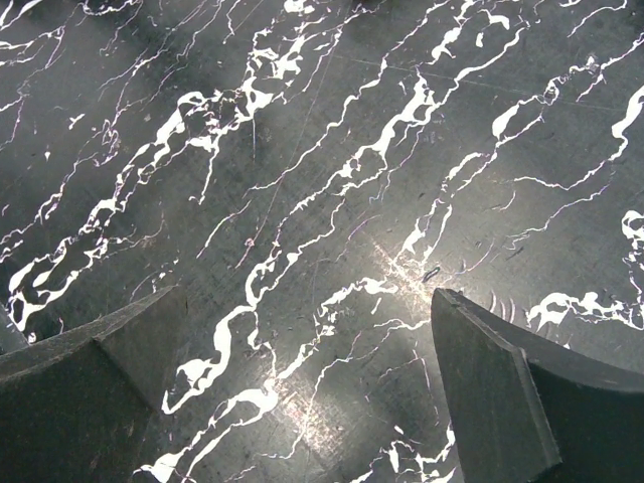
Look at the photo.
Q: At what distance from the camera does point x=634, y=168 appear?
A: Approximately 26.6 centimeters.
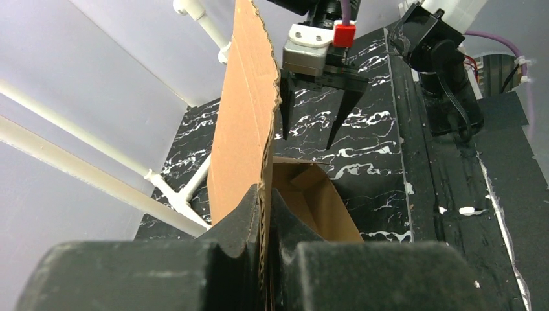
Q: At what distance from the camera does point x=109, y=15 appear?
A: Approximately 77.7 centimeters.
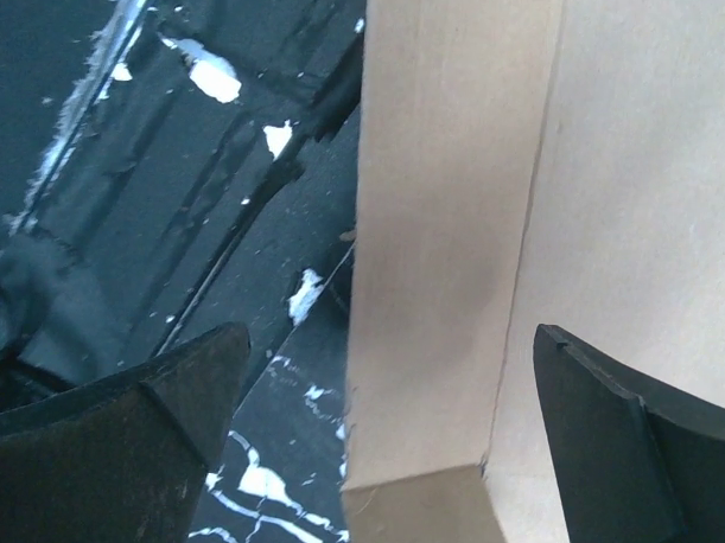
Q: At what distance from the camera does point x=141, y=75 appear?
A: Approximately 18.1 centimeters.
